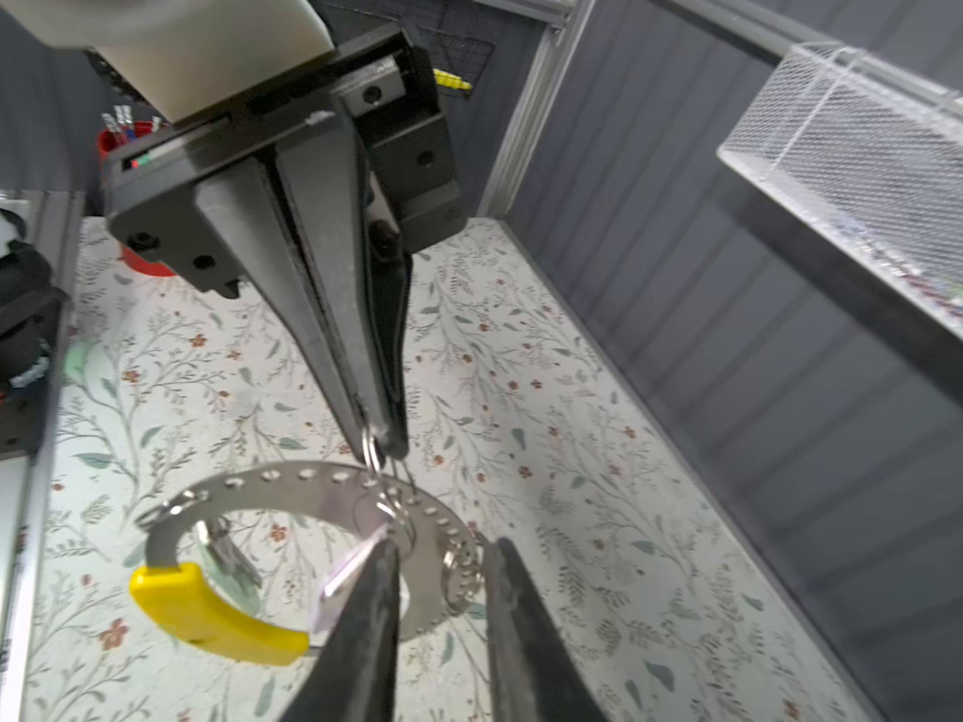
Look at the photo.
Give the two-axis move, ignoring depth, that centers the gripper on the yellow segment @ (177, 598). I need it in mm. Answer in JSON. Count right and up as positive. -> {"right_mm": -63, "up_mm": -21}
Give me the range from the camera to the yellow segment @ (177, 598). I need it in mm. Answer in JSON. -> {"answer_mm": 109}
